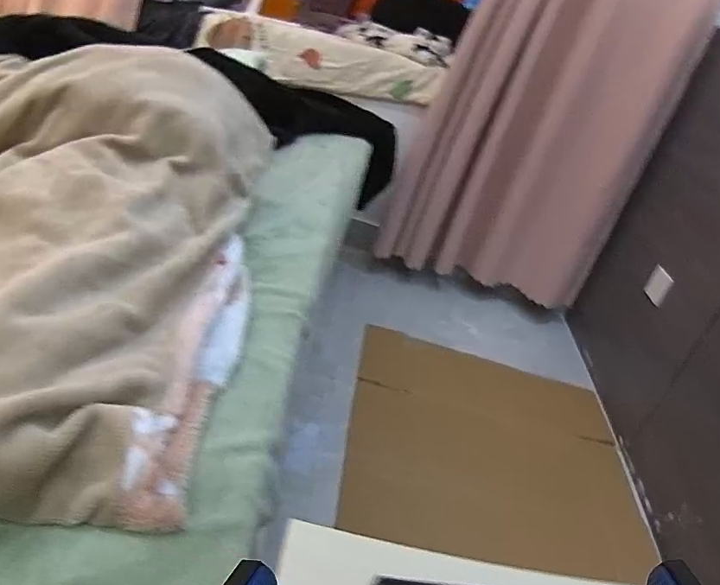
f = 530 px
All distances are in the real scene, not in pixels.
- The spot at pixel 691,205 is how far from the spot at pixel 348,156? A rough figure will do. Say it as you would aloud.
- Ninety centimetres.
- Which is further off, the spot at pixel 476,431 or the spot at pixel 15,376?
- The spot at pixel 476,431.
- Depth estimate for the spot at pixel 624,79, please. A rough figure will do. Say it as you would aloud.
- One hundred thirty-four centimetres.
- Which is nearer in depth, the spot at pixel 539,350 or the spot at pixel 691,205?
- The spot at pixel 691,205.
- Less than 83 centimetres between the lens and the spot at pixel 644,276?
- No.
